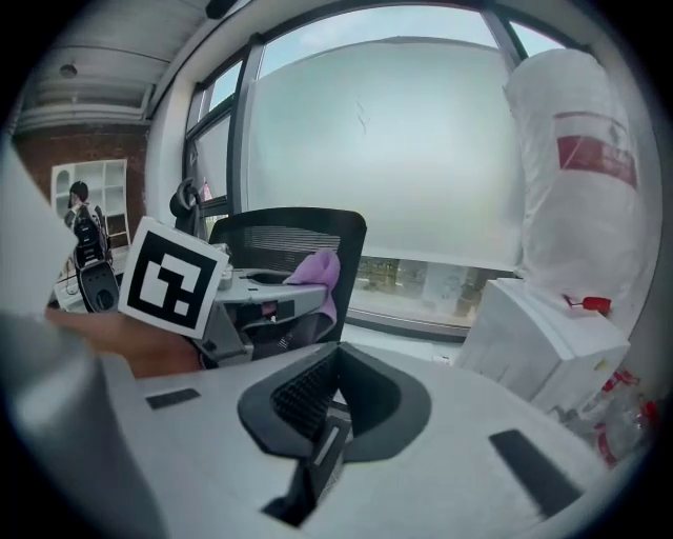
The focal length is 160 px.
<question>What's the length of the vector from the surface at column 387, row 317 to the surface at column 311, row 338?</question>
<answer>Straight line: 79.8 cm.</answer>
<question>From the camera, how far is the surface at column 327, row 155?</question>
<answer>It's about 71.4 cm away.</answer>
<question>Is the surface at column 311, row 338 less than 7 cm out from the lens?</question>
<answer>No</answer>
